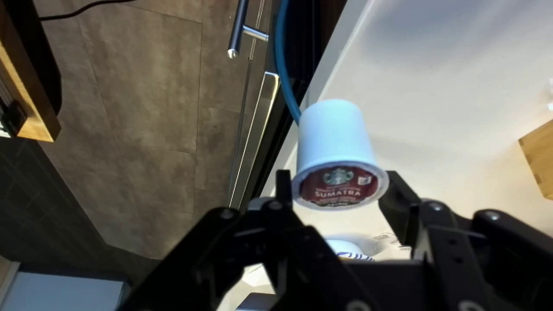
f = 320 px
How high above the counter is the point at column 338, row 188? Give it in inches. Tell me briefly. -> The point at column 338, row 188 is 4in above the counter.
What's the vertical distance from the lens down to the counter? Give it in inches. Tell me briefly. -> The lens's height over the counter is 7in.
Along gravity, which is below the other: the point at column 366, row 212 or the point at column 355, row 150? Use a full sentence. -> Of the point at column 366, row 212 and the point at column 355, row 150, the point at column 366, row 212 is lower.
